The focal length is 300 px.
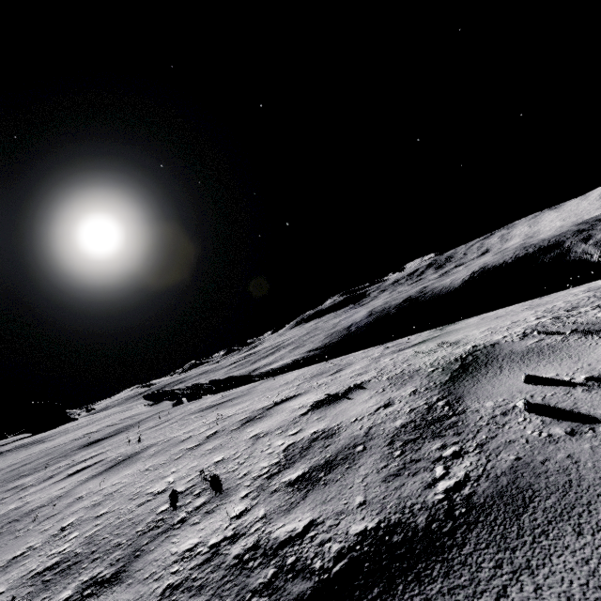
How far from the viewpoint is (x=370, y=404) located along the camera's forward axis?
7.24 feet

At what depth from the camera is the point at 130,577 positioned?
131cm

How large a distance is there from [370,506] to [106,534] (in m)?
1.74

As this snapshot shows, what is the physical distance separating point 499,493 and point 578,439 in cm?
36

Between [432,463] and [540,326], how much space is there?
77.9 inches

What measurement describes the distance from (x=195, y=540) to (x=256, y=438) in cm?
113

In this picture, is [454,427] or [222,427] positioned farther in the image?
[222,427]

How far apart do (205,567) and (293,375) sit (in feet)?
17.9

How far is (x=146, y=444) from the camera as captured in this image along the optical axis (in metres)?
4.30

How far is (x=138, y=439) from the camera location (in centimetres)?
526

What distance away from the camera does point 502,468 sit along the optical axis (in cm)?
104

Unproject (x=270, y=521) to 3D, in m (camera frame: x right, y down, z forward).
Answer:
(-0.13, 0.95, 1.29)

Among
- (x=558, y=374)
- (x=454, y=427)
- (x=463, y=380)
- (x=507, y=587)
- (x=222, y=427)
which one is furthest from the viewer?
(x=222, y=427)

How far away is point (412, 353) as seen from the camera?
12.0ft

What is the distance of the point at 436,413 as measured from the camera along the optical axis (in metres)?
1.65

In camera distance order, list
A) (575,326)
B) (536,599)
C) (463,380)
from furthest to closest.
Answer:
(575,326)
(463,380)
(536,599)

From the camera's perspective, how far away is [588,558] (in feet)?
2.20

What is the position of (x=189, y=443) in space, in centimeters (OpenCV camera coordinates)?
(-121, 156, 327)

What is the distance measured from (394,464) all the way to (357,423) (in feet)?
2.09

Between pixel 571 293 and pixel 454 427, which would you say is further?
pixel 571 293

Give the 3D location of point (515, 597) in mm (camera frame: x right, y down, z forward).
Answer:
(467, 647, 654)

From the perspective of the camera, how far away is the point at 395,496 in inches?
44.3

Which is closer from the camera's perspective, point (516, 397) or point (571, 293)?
point (516, 397)
